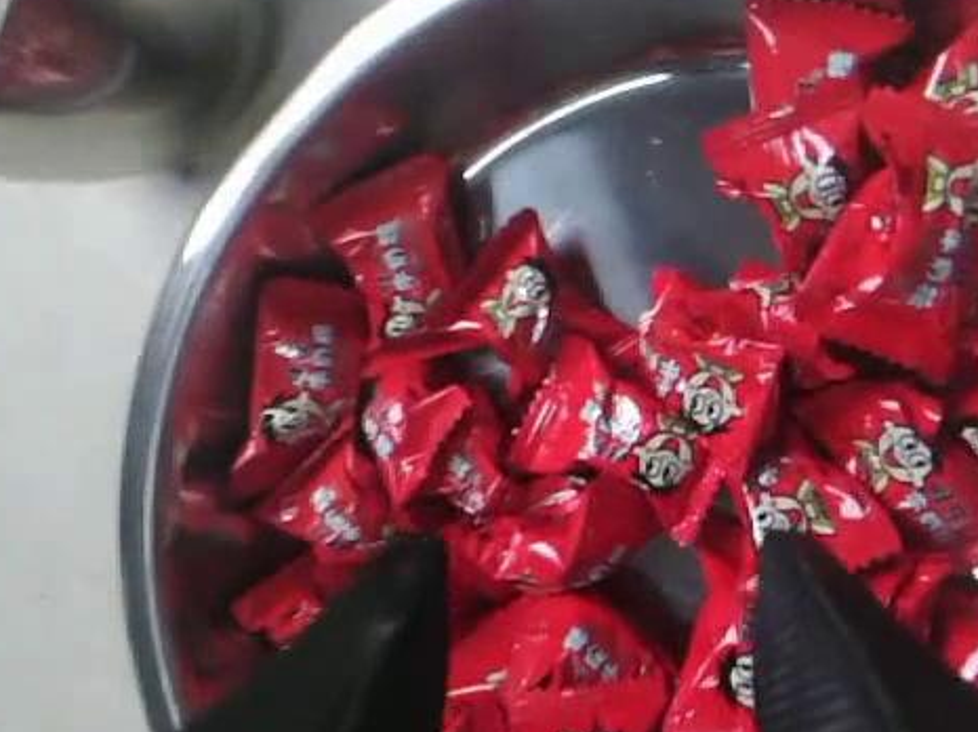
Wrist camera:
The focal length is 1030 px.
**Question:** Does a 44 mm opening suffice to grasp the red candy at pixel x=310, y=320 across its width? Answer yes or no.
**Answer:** yes

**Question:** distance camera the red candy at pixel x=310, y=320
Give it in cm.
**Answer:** 21.4 cm

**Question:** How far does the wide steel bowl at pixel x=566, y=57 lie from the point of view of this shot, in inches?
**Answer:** 7.9 in

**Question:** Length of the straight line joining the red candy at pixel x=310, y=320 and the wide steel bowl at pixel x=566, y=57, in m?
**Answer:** 0.075 m

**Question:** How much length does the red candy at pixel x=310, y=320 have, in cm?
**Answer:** 4.1 cm

